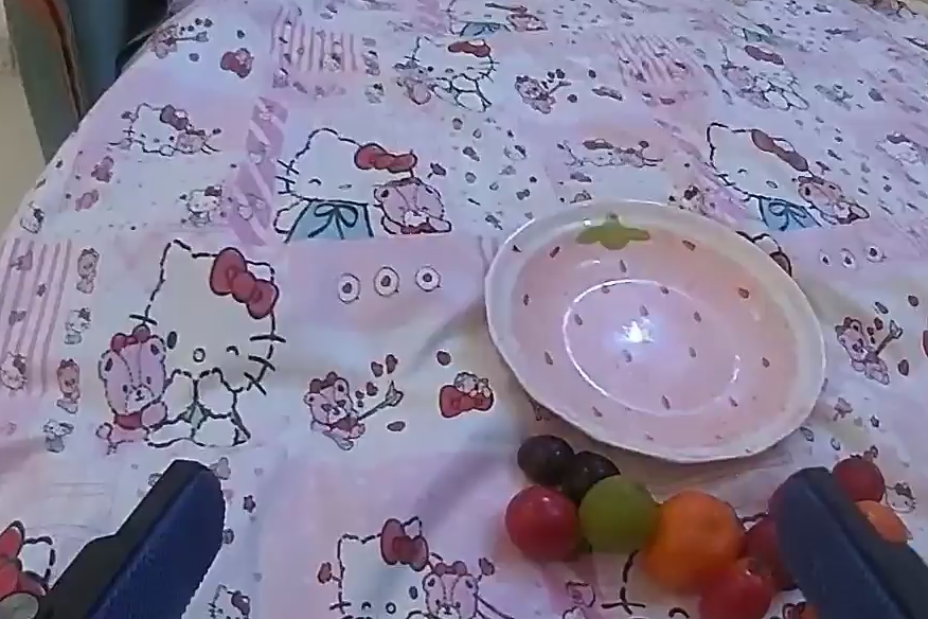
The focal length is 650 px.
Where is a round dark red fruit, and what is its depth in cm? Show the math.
Pixel: (543, 528)
Edge pixels: (506, 529), (577, 517)
Size in pixels = √((577 - 506)² + (529 - 517)²) = 72 px
Physical size ≈ 2.5 cm
Depth = focal length × physical size / size in pixels = 650 × 2.5 / 72 = 22.6 cm
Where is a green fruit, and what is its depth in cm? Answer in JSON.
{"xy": [620, 513], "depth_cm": 20.8}
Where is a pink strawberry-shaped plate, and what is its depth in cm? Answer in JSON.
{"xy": [643, 322], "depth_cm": 33.2}
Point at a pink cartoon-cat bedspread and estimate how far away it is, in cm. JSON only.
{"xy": [237, 275], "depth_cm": 29.8}
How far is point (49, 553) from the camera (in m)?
0.169
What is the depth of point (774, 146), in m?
0.452
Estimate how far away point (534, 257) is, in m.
0.344
